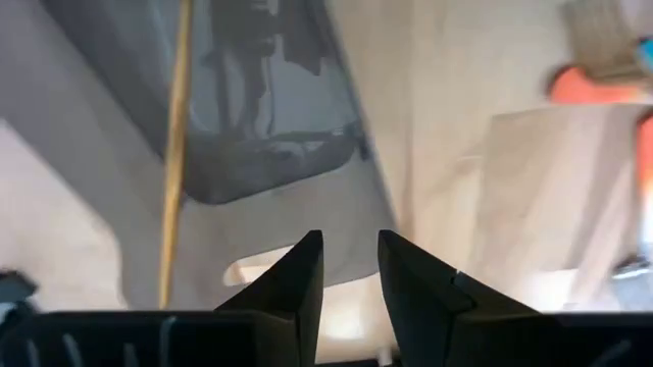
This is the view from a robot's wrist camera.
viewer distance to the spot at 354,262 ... 257 millimeters
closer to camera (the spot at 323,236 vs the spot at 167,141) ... the spot at 167,141
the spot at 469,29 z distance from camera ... 162 millimeters
